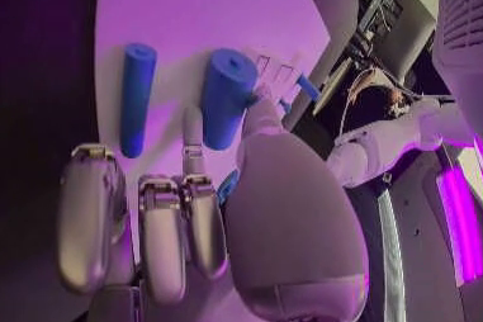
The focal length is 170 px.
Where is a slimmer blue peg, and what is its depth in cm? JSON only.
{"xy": [136, 99], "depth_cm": 6.9}
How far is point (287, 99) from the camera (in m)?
0.29
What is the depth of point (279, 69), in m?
0.14
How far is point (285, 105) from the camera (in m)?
0.24
